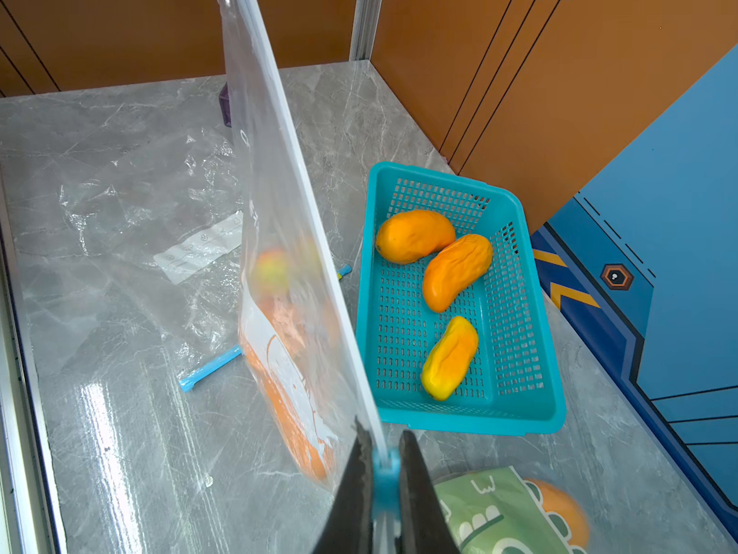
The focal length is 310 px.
- How far back from the small blue slider at <386, 472> is the spot at pixel <175, 51> along the optical axis? Tell me briefly.
- Close to 534mm.
